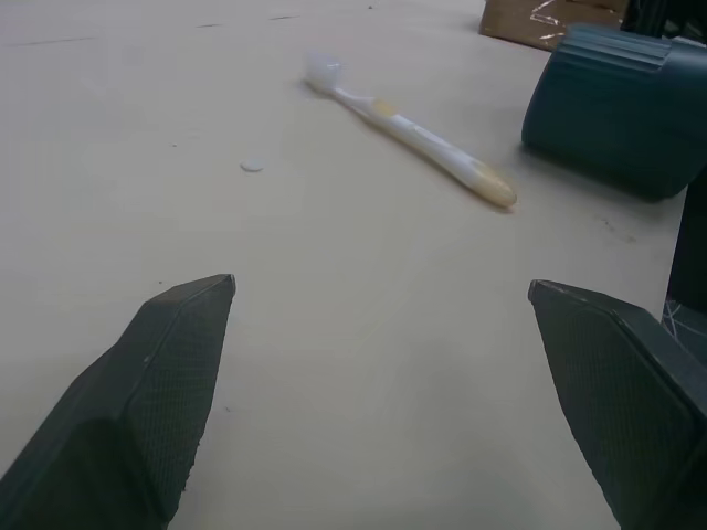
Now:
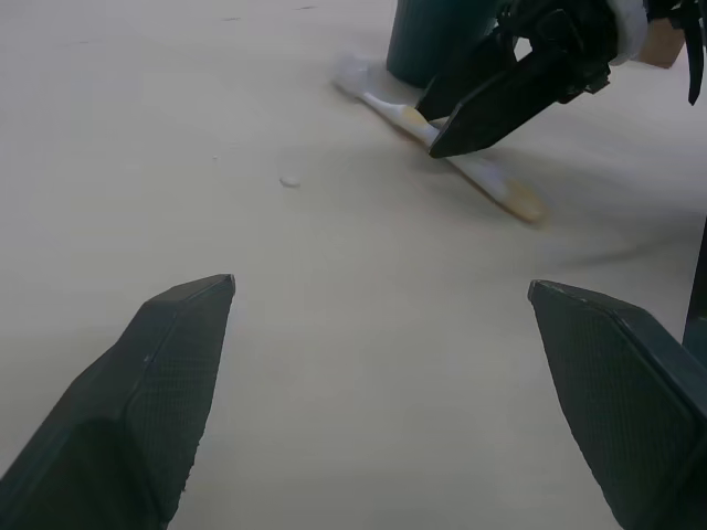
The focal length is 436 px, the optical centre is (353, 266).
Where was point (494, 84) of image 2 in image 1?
moved
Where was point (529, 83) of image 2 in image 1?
moved
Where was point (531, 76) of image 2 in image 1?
moved
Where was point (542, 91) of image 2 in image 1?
moved
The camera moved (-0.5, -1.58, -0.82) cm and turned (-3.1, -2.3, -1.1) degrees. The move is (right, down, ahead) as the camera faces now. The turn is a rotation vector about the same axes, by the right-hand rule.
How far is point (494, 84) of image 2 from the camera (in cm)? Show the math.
In image 1: it moved, so can't triangulate
Depth by eye ≈ 20.8 cm
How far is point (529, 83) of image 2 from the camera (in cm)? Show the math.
In image 1: it moved, so can't triangulate
Depth by eye ≈ 20.6 cm
